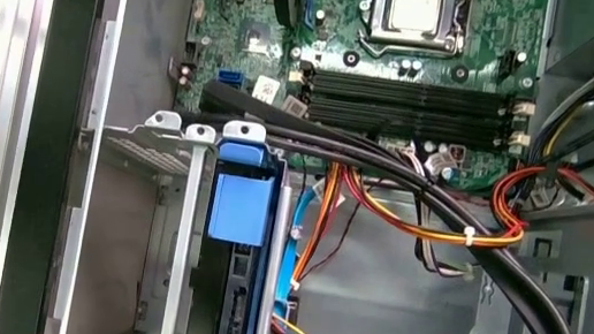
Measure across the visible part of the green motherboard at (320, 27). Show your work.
Real size: about 24.8 cm
Edge pixels: (189, 27), (543, 27)
Size in the image = 543 - 189 = 354 px
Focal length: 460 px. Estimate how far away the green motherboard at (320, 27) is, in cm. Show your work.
Distance from the camera = focal length * real size / size in the image = 460 * 24.8 / 354 = 32.2 cm
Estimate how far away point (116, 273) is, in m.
0.284
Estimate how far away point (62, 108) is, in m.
0.175
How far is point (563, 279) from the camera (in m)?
0.304
